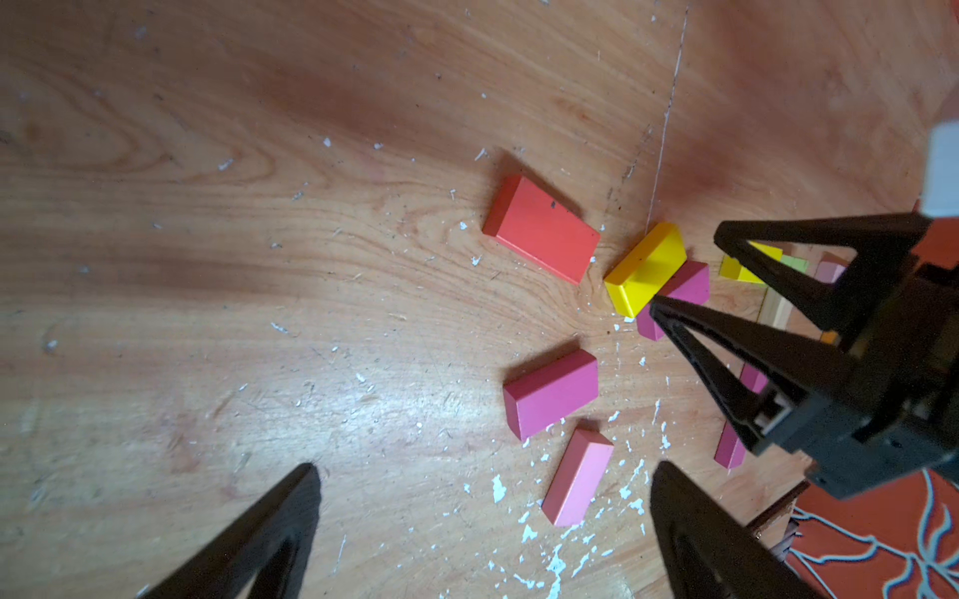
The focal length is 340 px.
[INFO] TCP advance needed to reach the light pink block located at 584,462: 8.9 cm.
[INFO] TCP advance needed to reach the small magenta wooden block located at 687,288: 14.4 cm.
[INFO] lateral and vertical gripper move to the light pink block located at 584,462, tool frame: Right 6.7 cm / down 11.1 cm.
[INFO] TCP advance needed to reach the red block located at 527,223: 9.1 cm.
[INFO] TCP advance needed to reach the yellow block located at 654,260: 13.1 cm.
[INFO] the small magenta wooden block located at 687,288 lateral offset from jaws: Right 14.0 cm.
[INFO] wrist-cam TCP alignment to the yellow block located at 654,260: Right 10.5 cm / up 0.9 cm.
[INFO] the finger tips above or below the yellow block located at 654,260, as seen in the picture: Below.
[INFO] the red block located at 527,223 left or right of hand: Right.
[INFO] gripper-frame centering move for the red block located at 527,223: Right 2.0 cm / up 4.3 cm.
